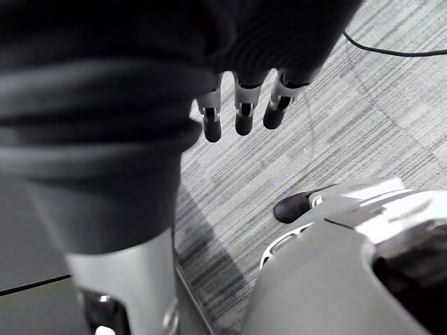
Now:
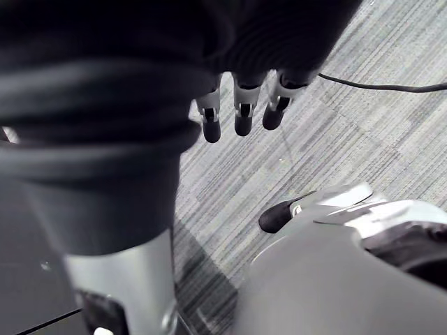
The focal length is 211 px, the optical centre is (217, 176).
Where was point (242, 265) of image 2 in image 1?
[251, 251]
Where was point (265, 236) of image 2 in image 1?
[278, 225]
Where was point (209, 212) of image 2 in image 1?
[222, 194]
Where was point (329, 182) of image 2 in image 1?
[354, 178]
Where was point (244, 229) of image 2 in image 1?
[257, 216]
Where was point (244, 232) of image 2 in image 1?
[257, 218]
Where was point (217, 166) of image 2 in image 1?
[237, 149]
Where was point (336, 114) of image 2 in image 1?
[371, 108]
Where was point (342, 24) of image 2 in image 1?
on the gripper
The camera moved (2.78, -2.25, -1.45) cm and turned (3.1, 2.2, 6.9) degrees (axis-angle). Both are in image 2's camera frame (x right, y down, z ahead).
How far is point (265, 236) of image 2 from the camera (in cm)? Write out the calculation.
Same point in image 1: (278, 225)
Lens distortion: small
With the camera's turn undone = (278, 225) rotated by (-3.1, -2.2, -6.9) degrees = (276, 229)
Disparity in x = 276 − 265 = 11 px
Pixels from centre = 276 − 217 = 59 px
Depth = (focal length × move right − pixels from centre × move ahead) / disparity = (211 × 2.78 − 59 × (-1.45)) / 11 = (586.58 − (-85.55)) / 11 = 672.13 / 11 = 61.1 cm
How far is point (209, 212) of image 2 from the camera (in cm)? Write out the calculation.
Same point in image 1: (222, 194)
Lens distortion: small
With the camera's turn undone = (222, 194) rotated by (-3.1, -2.2, -6.9) degrees = (217, 205)
Disparity in x = 217 − 209 = 8 px, too small to triangulate
Estimated depth ≈ 66.5 cm
